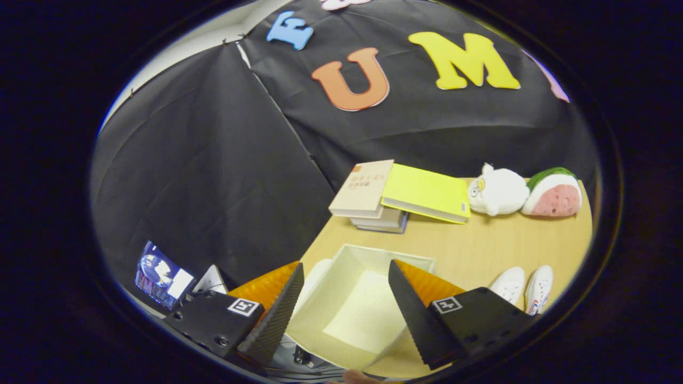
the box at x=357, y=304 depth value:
331 mm
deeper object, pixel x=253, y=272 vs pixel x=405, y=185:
pixel x=253, y=272
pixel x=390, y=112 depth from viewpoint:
558 mm
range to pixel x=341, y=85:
550 mm
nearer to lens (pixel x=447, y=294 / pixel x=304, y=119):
pixel x=447, y=294
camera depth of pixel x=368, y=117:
612 mm
